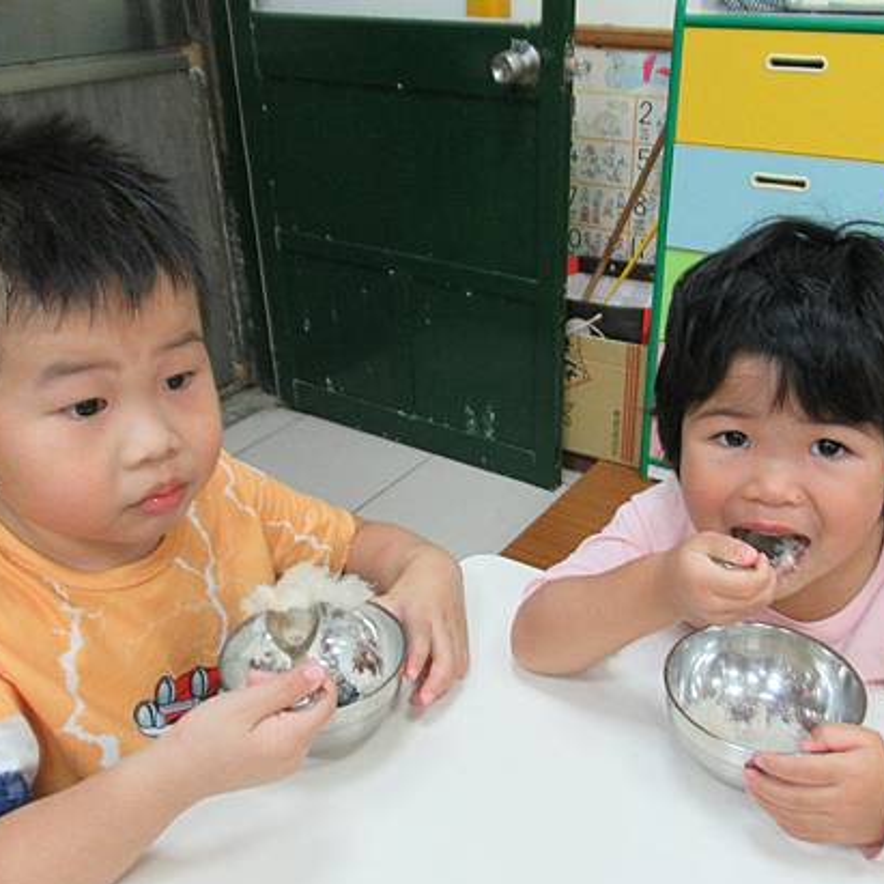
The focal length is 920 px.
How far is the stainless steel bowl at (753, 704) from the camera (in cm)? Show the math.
Edges: (665, 701), (868, 701)
Actual size ≈ 16.1 cm
Apparent size = 868 - 665 = 203 px
Depth = focal length · actual size / apparent size = 920 · 16.1 / 203 = 73.0 cm
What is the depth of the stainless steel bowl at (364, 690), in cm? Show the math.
Edges: (368, 603), (353, 751)
Actual size ≈ 10.9 cm
Apparent size = √((368 - 353)² + (751 - 603)²) = 149 px
Depth = focal length · actual size / apparent size = 920 · 10.9 / 149 = 67.3 cm
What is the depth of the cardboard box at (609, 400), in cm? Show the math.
Edges: (606, 338), (601, 460)
Actual size ≈ 32.7 cm
Apparent size = √((606 - 601)² + (460 - 338)²) = 122 px
Depth = focal length · actual size / apparent size = 920 · 32.7 / 122 = 246.6 cm
